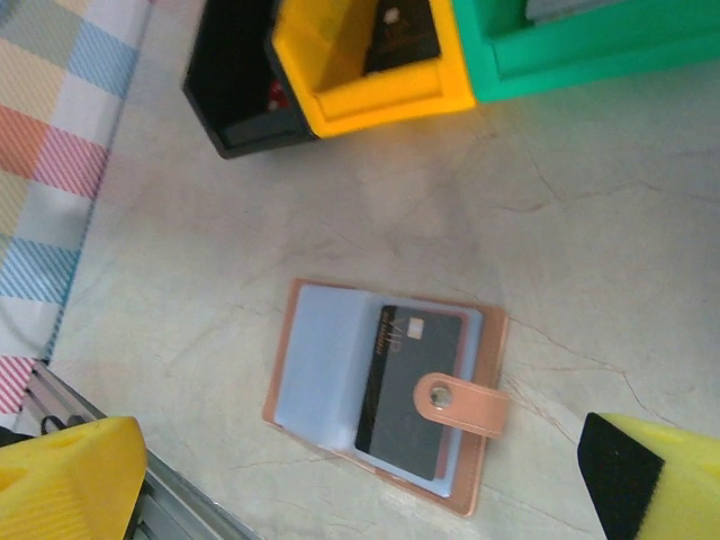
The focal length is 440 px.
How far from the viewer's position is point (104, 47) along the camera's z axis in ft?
2.296

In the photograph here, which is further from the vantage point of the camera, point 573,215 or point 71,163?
point 71,163

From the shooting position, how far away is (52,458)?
0.072m

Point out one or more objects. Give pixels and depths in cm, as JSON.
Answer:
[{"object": "card holder", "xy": [321, 349], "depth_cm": 28.2}]

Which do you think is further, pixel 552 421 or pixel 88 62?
pixel 88 62

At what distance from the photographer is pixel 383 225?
293 millimetres

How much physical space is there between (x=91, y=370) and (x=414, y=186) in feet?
1.554

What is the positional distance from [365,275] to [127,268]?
14.70 inches

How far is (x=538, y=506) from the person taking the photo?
19.8cm

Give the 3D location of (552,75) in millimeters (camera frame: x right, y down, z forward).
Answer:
(92, -91, 204)

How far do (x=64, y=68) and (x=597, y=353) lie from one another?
2.625ft

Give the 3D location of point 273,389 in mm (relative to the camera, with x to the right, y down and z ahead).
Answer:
(-57, 83, 311)

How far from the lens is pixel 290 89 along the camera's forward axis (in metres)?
0.295

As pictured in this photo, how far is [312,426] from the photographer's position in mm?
272

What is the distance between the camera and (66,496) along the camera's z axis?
0.232 ft

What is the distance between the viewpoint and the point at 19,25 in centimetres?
62.0

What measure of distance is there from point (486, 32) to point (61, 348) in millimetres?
669
